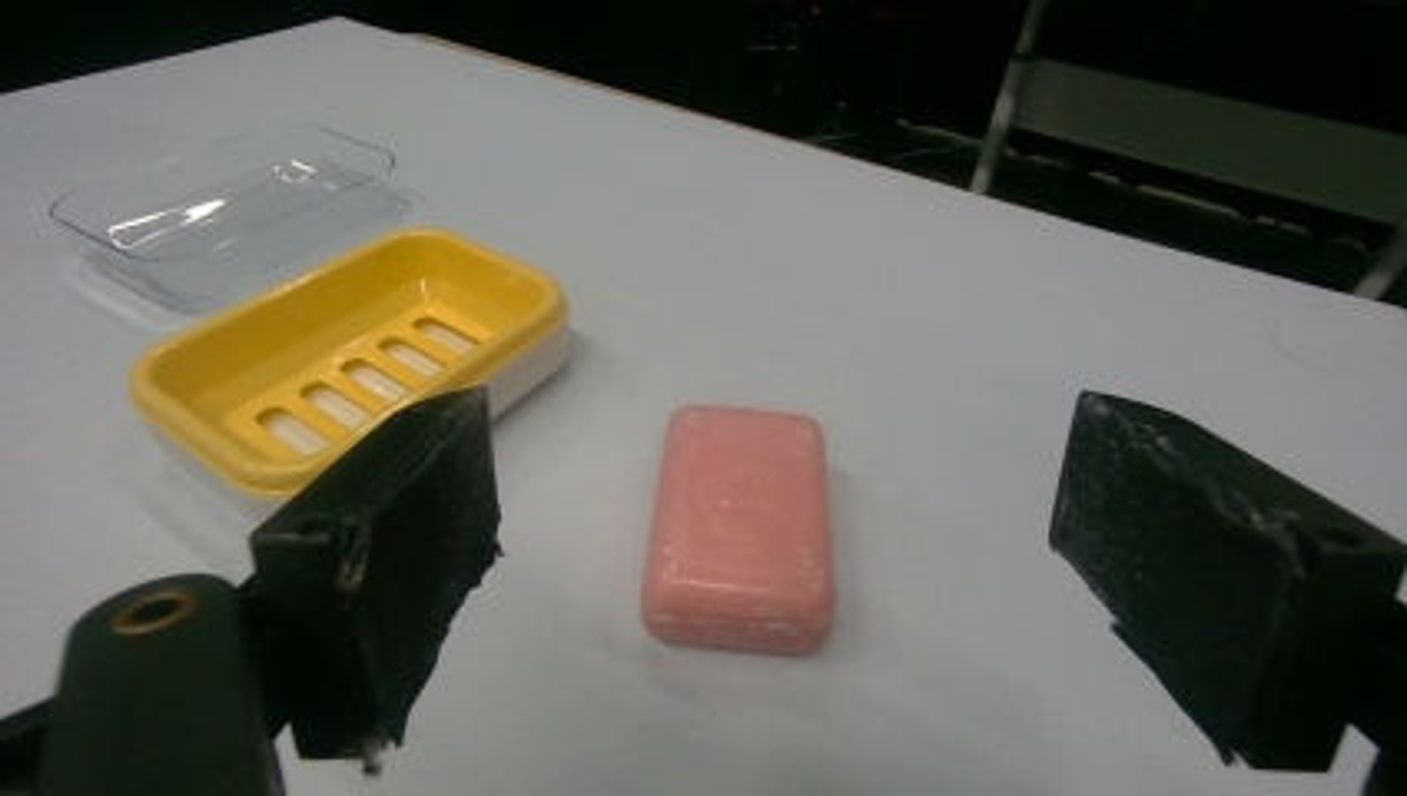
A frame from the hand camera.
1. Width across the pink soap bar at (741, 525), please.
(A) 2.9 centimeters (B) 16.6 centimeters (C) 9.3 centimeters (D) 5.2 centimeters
D
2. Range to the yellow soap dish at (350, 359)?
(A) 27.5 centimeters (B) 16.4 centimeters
A
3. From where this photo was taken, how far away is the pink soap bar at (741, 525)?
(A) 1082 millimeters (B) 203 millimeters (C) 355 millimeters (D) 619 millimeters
B
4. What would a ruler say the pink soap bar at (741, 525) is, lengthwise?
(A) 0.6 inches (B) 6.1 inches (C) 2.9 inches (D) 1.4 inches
C
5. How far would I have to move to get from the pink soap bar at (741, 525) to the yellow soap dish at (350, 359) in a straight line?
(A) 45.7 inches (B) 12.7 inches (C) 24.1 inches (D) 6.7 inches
D
